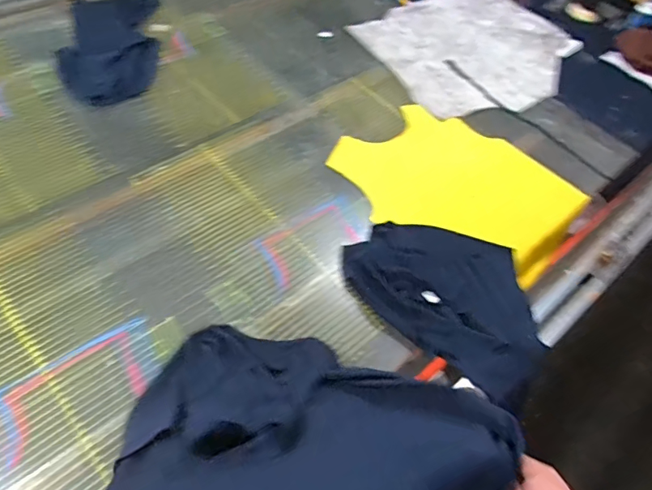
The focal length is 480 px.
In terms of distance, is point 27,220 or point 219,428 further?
point 27,220

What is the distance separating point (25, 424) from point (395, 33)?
3.856 feet

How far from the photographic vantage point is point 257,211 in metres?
0.817

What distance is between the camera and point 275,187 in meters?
0.858

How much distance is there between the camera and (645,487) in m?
1.412

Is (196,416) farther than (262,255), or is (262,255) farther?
(262,255)

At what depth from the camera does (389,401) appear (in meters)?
0.553

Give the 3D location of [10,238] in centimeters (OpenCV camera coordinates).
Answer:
(-48.0, -1.0, 72.6)

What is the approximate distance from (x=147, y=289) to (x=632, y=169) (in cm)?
100.6

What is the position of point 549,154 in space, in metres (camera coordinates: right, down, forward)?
(0.503, -0.203, 1.076)

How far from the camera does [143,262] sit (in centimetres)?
72.9

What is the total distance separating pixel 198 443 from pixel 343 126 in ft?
2.372

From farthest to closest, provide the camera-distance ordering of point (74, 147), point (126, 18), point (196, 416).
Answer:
point (126, 18)
point (74, 147)
point (196, 416)

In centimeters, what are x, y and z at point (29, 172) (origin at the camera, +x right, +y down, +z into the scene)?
(-49.7, -12.1, 80.1)

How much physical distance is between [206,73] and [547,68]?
0.845 metres

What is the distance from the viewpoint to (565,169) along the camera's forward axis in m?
1.063

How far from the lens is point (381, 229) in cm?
82.3

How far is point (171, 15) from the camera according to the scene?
3.783 ft

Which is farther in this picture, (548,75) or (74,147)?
(548,75)

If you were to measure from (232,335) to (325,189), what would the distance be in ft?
1.073

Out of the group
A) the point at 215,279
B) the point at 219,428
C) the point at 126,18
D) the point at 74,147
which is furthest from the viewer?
the point at 126,18

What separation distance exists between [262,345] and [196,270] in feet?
0.549

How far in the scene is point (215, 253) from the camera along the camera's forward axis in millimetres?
758
